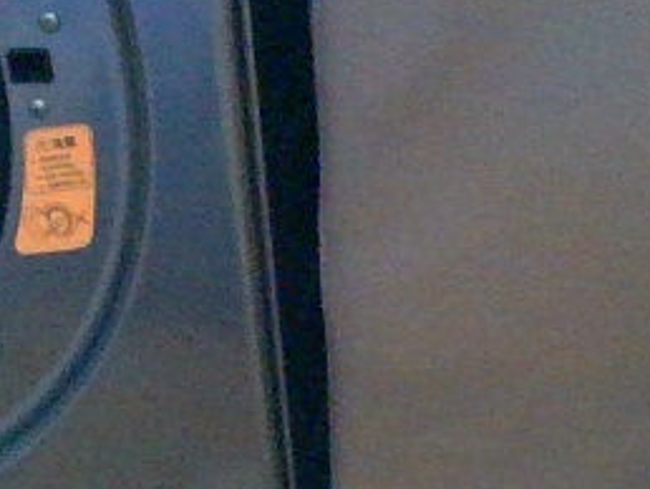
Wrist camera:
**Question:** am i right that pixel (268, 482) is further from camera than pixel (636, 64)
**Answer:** Yep

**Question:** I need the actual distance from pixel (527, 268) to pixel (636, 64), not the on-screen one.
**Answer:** 0.10 m

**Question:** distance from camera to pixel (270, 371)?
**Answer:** 0.46 m

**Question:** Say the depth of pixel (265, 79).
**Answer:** 0.41 m

